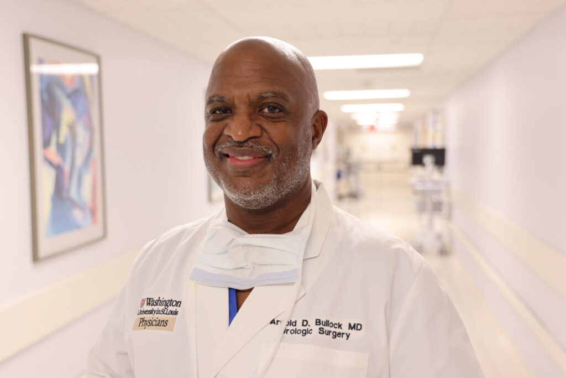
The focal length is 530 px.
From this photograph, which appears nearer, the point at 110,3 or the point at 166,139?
the point at 110,3

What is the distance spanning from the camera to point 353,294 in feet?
3.97

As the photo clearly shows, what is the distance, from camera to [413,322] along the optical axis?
3.79ft

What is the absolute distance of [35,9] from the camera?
274 centimetres

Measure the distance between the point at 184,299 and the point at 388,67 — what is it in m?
4.98

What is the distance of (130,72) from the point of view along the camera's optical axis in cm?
379

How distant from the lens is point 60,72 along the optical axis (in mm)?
2902

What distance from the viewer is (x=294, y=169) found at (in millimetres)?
1250

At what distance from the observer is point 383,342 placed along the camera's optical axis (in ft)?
3.81

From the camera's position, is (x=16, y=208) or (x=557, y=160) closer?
(x=16, y=208)

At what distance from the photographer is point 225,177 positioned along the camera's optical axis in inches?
49.4

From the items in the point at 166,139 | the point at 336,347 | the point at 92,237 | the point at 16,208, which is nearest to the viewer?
the point at 336,347

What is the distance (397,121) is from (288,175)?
1733 cm

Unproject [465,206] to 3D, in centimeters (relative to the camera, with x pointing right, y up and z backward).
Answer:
(247, -24, -719)

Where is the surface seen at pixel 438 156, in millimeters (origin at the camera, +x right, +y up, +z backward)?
(2533, 531, -8625)

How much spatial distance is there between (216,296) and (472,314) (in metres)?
4.37

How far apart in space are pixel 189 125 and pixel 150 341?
3896 mm

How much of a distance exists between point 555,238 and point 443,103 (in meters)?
7.05

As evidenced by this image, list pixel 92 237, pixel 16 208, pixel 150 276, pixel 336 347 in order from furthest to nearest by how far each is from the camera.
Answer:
1. pixel 92 237
2. pixel 16 208
3. pixel 150 276
4. pixel 336 347

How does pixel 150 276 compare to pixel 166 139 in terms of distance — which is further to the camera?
pixel 166 139

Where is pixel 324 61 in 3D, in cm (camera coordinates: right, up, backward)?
(42, 127, -529)

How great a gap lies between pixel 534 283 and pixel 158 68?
3.30 metres

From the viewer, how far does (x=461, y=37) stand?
13.5ft
